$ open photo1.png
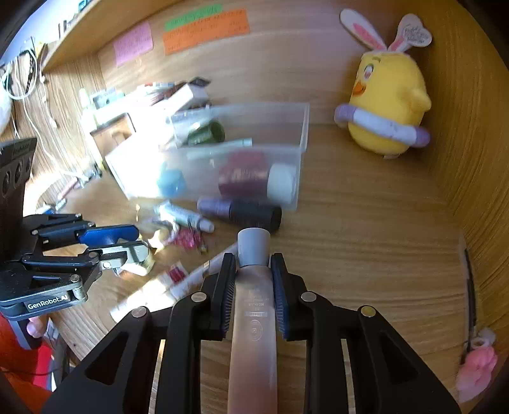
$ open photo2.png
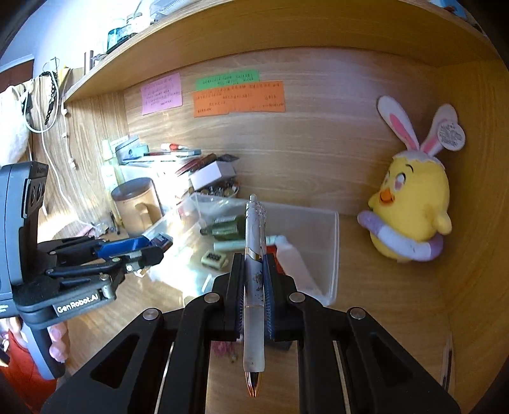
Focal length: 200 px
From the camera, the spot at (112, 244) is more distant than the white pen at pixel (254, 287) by 51 mm.
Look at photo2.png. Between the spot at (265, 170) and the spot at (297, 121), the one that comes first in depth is the spot at (297, 121).
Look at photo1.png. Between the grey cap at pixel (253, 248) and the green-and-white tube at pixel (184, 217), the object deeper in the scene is the green-and-white tube.
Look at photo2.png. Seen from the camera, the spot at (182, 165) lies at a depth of 380 mm.
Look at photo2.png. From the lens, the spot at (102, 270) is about 108 mm away.
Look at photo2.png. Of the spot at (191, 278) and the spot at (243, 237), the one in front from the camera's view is the spot at (191, 278).
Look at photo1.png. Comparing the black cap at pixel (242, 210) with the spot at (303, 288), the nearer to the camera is the spot at (303, 288).
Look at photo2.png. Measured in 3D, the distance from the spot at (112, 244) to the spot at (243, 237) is 203 mm.
